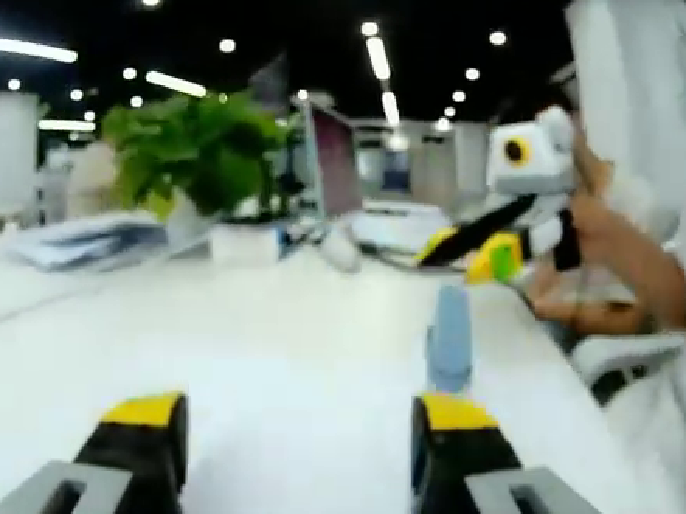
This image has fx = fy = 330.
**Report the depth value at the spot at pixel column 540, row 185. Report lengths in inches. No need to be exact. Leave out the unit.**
10

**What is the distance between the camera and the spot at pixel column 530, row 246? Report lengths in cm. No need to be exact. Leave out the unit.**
22

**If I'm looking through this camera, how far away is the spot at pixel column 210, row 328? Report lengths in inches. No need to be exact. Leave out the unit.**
10

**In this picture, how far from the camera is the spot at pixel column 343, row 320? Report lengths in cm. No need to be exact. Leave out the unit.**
29

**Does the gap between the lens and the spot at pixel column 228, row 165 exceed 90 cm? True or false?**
false

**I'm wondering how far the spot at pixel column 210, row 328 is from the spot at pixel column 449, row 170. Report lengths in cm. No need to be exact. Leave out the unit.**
568

